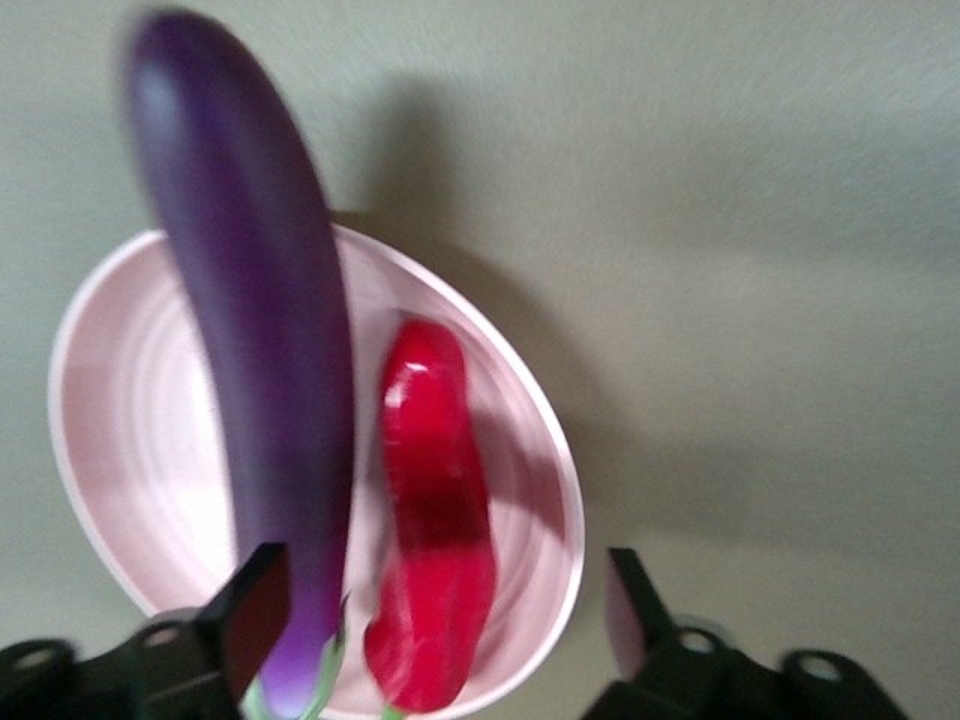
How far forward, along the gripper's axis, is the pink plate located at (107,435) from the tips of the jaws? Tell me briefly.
Estimated 5.8 cm.
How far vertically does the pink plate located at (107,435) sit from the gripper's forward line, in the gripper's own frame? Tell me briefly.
That's 3.1 cm up, gripper frame.
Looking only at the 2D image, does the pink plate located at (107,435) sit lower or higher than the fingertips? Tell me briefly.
The pink plate located at (107,435) is higher in the 2D image.
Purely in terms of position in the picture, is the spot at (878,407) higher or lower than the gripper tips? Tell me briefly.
The spot at (878,407) is higher in the picture.
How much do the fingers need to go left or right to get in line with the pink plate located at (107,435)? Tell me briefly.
Just about 13.4 cm to the left.
